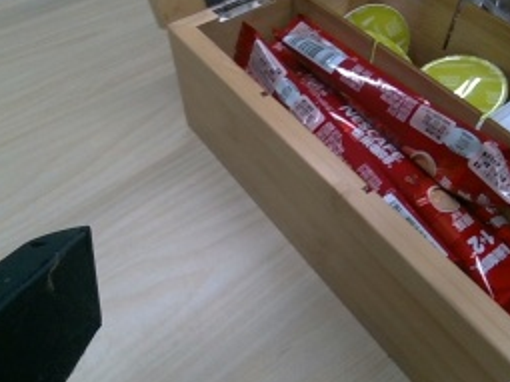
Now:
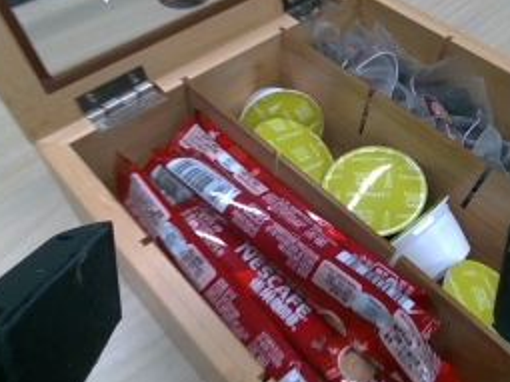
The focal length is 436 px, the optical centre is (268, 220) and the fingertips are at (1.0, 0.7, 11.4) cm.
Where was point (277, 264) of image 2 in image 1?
[376, 117]
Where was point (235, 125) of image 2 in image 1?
[337, 21]
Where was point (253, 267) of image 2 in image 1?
[354, 121]
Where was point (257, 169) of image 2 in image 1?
[355, 57]
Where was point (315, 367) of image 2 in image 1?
[407, 196]
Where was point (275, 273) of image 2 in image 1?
[373, 127]
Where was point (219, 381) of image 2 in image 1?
[327, 190]
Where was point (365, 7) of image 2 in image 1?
out of view
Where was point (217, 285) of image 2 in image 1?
[325, 127]
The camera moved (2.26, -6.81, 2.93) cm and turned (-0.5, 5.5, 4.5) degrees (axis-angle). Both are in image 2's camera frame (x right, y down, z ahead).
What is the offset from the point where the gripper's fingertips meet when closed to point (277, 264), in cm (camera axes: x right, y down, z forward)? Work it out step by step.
In image 1: (376, 117)
Lens distortion: small
Corrected for the turn = (376, 117) rotated by (0.5, -5.5, -4.5) degrees = (324, 108)
Shift in y = 108 − 264 = -156 px
Pixels from centre = 108 − 220 = -112 px
Depth = (focal length × move down − pixels from centre × move ahead) ÷ shift = (436 × (-6.81) − (-112) × 2.93) ÷ (-156) = (-2969.16 − (-328.16)) ÷ (-156) = -2641 ÷ (-156) = 16.9 cm
Right of the camera = (x − centre x) × depth ÷ focal length = (277 − 268) × 16.9 ÷ 436 = 0.3 cm
Down from the camera = (y − centre y) × depth ÷ focal length = (264 − 220) × 16.9 ÷ 436 = 1.7 cm
From the fingertips = (right, down, depth) − fingertips = (0.3, 1.7, 16.9) − (1.0, 0.7, 11.4) = (-0.7, 1.0, 5.5) cm
Between the fingers? no
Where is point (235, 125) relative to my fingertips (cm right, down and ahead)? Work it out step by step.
In image 1: (337, 21)
Lens distortion: small
Corrected for the turn = (337, 21) rotated by (0.5, -5.5, -4.5) degrees = (279, 15)
Shift in y = 15 − 125 = -110 px
Pixels from centre = 15 − 220 = -205 px
Depth = (focal length × move down − pixels from centre × move ahead) ÷ shift = (436 × (-6.81) − (-205) × 2.93) ÷ (-110) = (-2969.16 − (-600.65)) ÷ (-110) = -2368.51 ÷ (-110) = 21.5 cm
Right of the camera = (x − centre x) × depth ÷ focal length = (235 − 268) × 21.5 ÷ 436 = -1.6 cm
Down from the camera = (y − centre y) × depth ÷ focal length = (125 − 220) × 21.5 ÷ 436 = -4.7 cm
From the fingertips = (right, down, depth) − fingertips = (-1.6, -4.7, 21.5) − (1.0, 0.7, 11.4) = (-2.6, -5.4, 10.1) cm
Between the fingers? no
